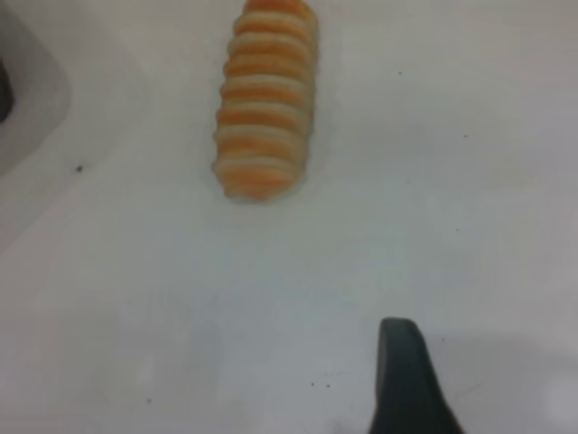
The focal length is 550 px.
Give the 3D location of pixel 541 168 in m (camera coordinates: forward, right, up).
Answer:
(0.371, 0.172, 0.036)

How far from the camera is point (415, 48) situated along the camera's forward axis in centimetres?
40.4

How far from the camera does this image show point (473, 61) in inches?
15.59

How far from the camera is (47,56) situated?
1.425ft

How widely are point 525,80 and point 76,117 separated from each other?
32.8 centimetres

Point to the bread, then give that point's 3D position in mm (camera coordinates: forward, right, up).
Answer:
(267, 99), at (361, -11, 80)

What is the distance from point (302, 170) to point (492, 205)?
0.421 feet

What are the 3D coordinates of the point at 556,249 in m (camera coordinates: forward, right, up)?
(0.356, 0.175, -0.018)

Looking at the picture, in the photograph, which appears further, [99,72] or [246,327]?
[99,72]

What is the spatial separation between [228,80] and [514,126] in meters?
0.198

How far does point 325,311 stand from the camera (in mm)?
361

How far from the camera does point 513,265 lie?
0.357 metres

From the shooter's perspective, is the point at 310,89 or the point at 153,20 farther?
the point at 153,20

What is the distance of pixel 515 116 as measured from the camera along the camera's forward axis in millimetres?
382

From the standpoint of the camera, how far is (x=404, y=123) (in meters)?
0.390

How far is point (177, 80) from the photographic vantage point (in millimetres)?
418

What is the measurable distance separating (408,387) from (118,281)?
0.318m
